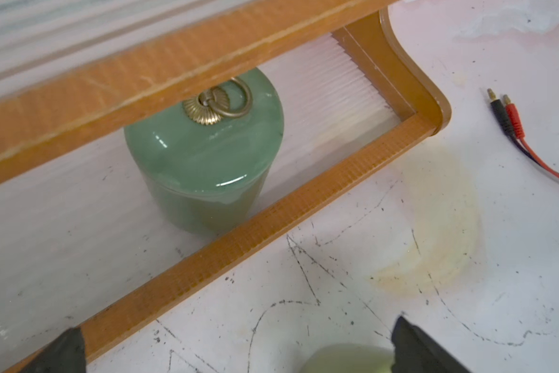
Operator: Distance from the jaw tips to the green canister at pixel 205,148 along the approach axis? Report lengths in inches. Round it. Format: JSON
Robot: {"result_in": 3}
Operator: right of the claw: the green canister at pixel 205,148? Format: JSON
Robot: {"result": false}
